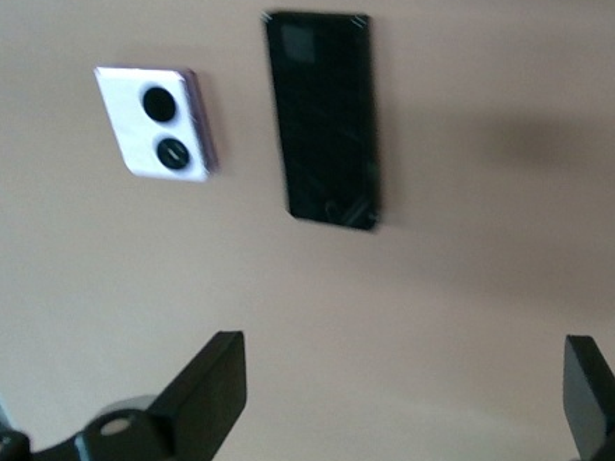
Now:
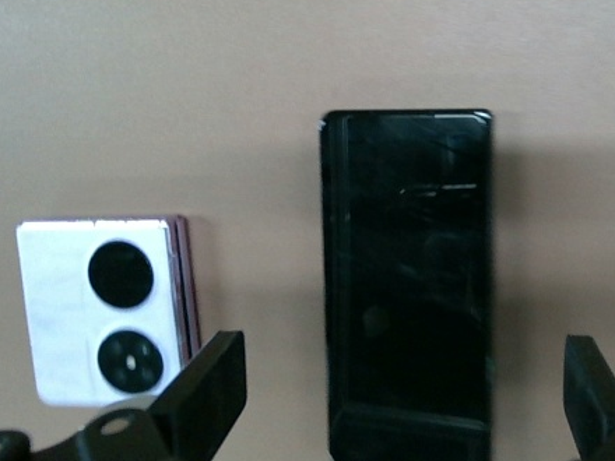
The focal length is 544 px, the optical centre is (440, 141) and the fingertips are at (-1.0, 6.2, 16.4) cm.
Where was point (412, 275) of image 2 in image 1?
[322, 114]
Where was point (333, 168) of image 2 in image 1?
[274, 48]
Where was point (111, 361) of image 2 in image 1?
[162, 153]
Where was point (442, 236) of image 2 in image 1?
[338, 93]
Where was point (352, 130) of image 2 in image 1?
[283, 24]
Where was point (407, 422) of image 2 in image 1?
[327, 195]
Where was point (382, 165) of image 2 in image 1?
[301, 47]
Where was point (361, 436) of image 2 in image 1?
[302, 201]
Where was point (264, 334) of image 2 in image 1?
[248, 144]
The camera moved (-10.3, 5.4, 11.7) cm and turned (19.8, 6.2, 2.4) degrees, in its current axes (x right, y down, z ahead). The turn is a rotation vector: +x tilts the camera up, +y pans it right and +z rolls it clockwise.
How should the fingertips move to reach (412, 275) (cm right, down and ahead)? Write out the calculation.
Same point in image 1: (322, 114)
Lens distortion: small
Without the rotation = (322, 114) rotated by (-19.8, -6.2, -2.4) degrees = (254, 316)
Parallax in x = 254 - 412 = -158 px
Pixels from centre = 254 - 440 = -186 px
Depth = (focal length * move right - pixels from centre * move ahead) / parallax = (544 * (-10.3) - (-186) * 11.7) / (-158) = (-5603.2 - (-2176.2)) / (-158) = -3427 / (-158) = 21.7 cm
Right of the camera = (x - centre x) * depth / focal length = (412 - 440) * 21.7 / 544 = -1.1 cm
Down from the camera = (y - centre y) * depth / focal length = (275 - 141) * 21.7 / 544 = 5.3 cm
From the fingertips = (right, down, depth) - fingertips = (-1.1, 5.3, 21.7) - (-1.0, 6.2, 16.4) = (-0.1, -0.9, 5.3) cm
Is that point where the fingertips would close? no
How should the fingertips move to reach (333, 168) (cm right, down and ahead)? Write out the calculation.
Same point in image 1: (274, 48)
Lens distortion: small
Without the rotation = (274, 48) rotated by (-19.8, -6.2, -2.4) degrees = (206, 247)
Parallax in x = 206 - 333 = -127 px
Pixels from centre = 206 - 440 = -234 px
Depth = (focal length * move right - pixels from centre * move ahead) / parallax = (544 * (-10.3) - (-234) * 11.7) / (-127) = (-5603.2 - (-2737.8)) / (-127) = -2865.4 / (-127) = 22.6 cm
Right of the camera = (x - centre x) * depth / focal length = (333 - 440) * 22.6 / 544 = -4.4 cm
Down from the camera = (y - centre y) * depth / focal length = (168 - 141) * 22.6 / 544 = 1.1 cm
From the fingertips = (right, down, depth) - fingertips = (-4.4, 1.1, 22.6) - (-1.0, 6.2, 16.4) = (-3.4, -5.1, 6.2) cm
Is that point where the fingertips would close? no
